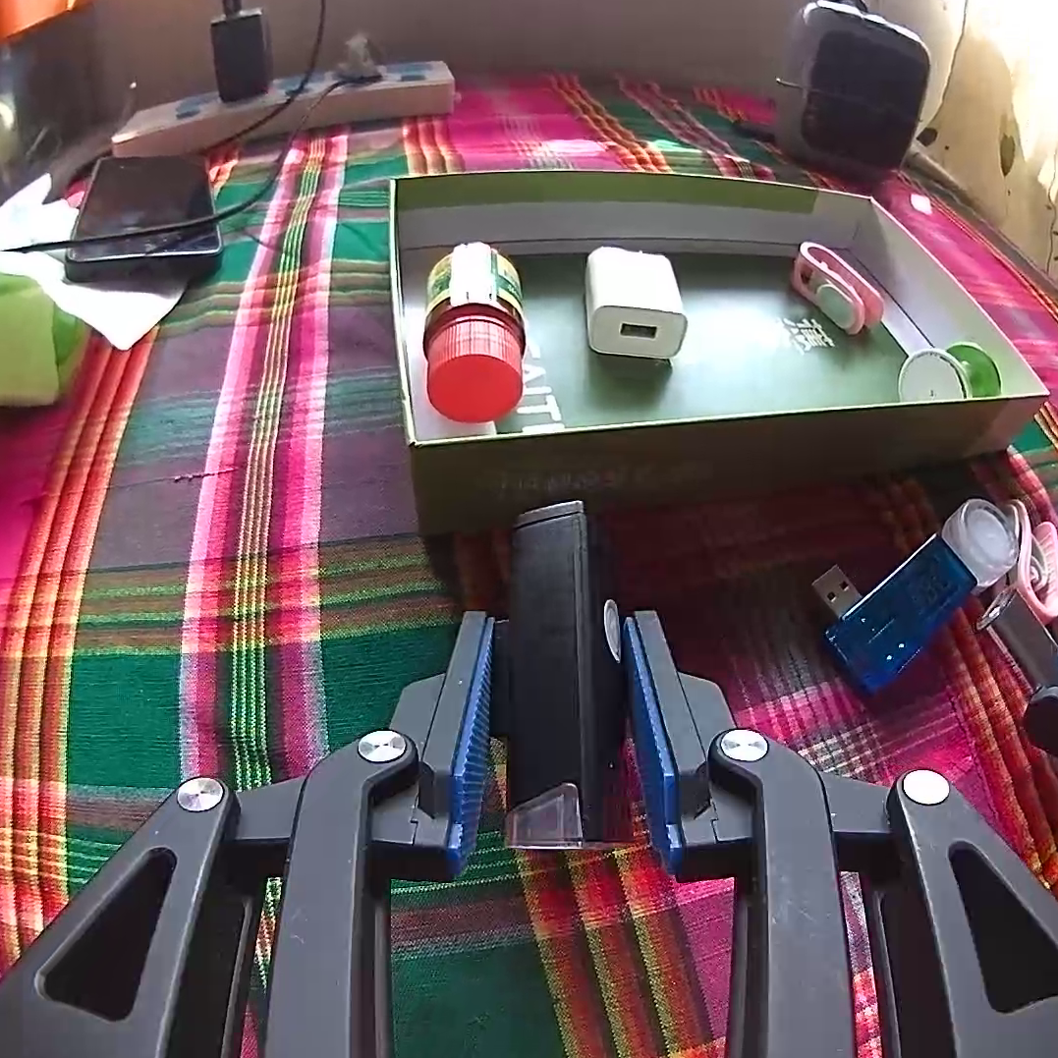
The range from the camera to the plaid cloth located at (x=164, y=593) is 13.6cm.
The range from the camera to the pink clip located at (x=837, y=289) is 23.0cm.
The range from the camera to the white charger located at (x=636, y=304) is 19.4cm.
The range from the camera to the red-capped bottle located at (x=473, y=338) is 16.1cm.
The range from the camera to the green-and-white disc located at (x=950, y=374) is 18.1cm.
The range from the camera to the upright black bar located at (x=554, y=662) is 10.4cm.
